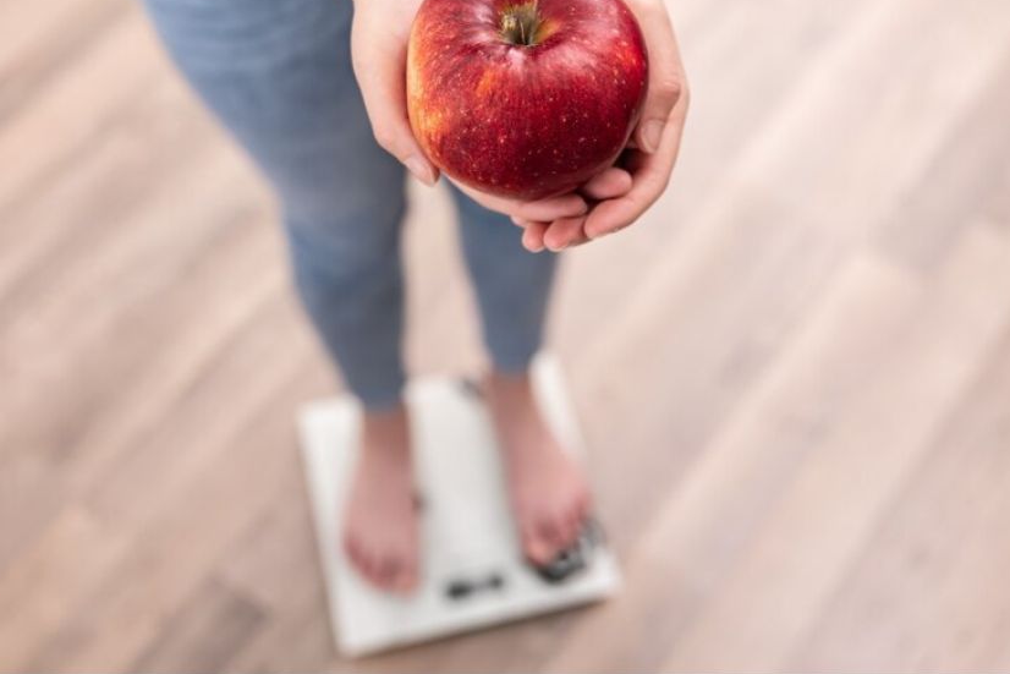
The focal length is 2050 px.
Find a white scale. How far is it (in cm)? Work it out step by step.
Pixel: (446, 521)
Opposite edges: (297, 425), (597, 601)
Size in the image = √((597 - 297)² + (601 - 425)²) = 348 px
Real size ≈ 33.9 cm
Depth = focal length × real size / size in the image = 2050 × 33.9 / 348 = 199.7 cm
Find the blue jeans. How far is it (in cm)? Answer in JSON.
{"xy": [322, 122], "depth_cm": 148.0}
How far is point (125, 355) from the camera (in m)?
2.15
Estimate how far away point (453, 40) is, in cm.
117.5
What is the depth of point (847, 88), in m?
2.35
